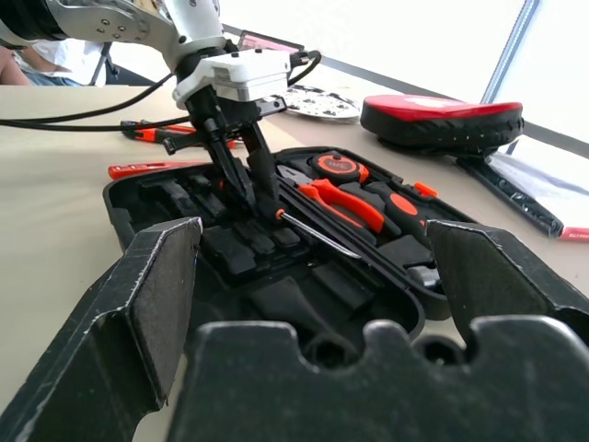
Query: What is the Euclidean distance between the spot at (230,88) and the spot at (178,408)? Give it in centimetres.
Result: roughly 23 centimetres
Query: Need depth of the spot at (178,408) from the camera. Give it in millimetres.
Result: roughly 41 millimetres
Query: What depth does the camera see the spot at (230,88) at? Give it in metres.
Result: roughly 0.24 metres
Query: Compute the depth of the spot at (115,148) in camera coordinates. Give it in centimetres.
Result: roughly 41 centimetres
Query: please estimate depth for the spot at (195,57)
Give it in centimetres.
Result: roughly 28 centimetres
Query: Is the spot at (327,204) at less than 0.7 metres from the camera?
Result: yes
